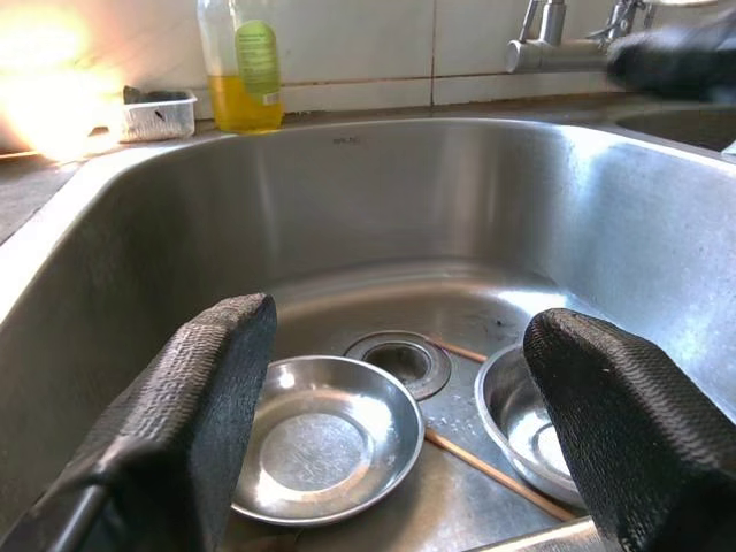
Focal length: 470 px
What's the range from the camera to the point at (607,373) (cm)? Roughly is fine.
The point at (607,373) sits about 7 centimeters away.

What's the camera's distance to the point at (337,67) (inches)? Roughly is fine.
Around 20 inches.

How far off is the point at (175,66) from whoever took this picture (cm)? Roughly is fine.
I'd estimate 46 centimeters.

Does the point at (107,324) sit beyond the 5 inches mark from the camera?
Yes.

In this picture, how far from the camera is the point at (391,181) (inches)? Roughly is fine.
Maybe 20 inches.

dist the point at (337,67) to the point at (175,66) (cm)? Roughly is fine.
The distance is about 16 centimeters.

